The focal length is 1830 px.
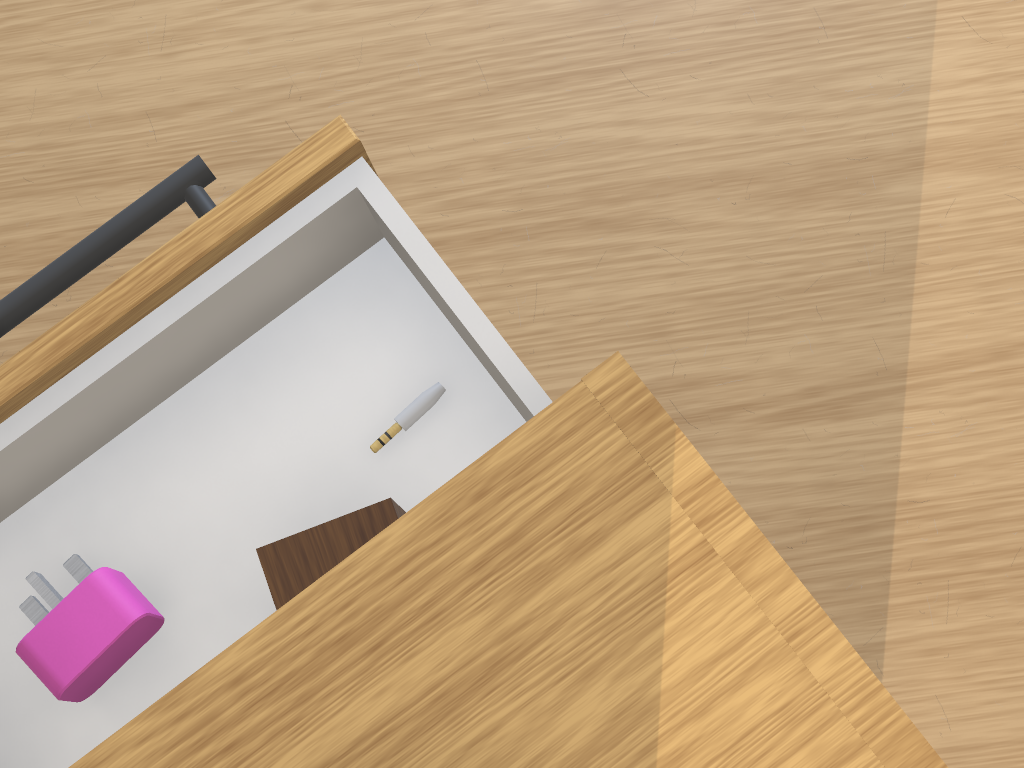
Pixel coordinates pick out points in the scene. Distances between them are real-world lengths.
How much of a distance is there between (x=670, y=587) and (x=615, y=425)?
0.05 m

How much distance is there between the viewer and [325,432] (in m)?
0.69

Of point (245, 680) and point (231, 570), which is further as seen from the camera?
point (231, 570)

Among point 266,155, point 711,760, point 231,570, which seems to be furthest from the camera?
point 266,155

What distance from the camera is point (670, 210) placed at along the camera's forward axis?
40.02 inches

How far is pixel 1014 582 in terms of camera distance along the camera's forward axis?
95.9 centimetres

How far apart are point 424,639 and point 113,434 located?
180mm

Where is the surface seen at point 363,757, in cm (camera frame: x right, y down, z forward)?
(-4.6, 11.6, 57.2)

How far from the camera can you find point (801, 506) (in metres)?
0.98

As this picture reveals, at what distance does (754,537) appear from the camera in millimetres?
575

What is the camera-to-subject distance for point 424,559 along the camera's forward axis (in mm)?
583

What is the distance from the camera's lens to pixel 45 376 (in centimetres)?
62.8

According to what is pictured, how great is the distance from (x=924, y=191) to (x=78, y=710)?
556 millimetres

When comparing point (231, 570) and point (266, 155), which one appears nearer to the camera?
point (231, 570)

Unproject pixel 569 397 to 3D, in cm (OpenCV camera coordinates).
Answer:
(1.8, 0.4, 58.9)

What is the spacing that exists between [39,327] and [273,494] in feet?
1.30

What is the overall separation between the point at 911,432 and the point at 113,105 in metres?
0.49

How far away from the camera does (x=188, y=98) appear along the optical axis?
1055 mm

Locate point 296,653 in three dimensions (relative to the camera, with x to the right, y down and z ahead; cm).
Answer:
(-6.8, 8.5, 58.0)

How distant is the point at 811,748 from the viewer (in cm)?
56.0

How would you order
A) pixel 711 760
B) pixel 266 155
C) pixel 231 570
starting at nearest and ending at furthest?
pixel 711 760 < pixel 231 570 < pixel 266 155

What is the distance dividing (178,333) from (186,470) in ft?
0.21

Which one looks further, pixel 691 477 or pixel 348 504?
pixel 348 504
